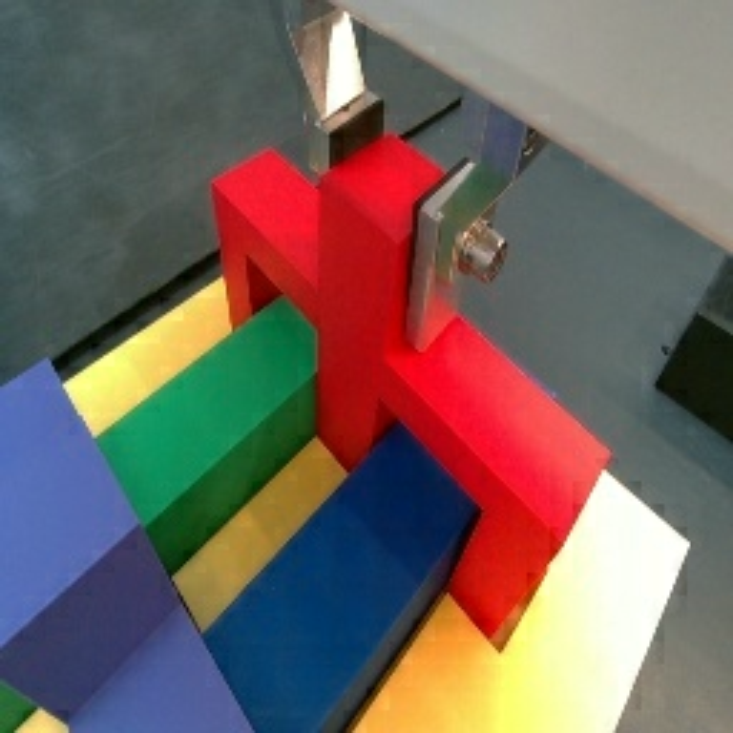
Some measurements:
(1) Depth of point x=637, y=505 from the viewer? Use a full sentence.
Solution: By my estimate, point x=637, y=505 is 182mm from the camera.
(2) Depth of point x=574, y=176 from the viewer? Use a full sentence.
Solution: By my estimate, point x=574, y=176 is 421mm from the camera.
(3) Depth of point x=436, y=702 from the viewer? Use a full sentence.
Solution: By my estimate, point x=436, y=702 is 144mm from the camera.
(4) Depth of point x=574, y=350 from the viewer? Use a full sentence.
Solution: By my estimate, point x=574, y=350 is 303mm from the camera.
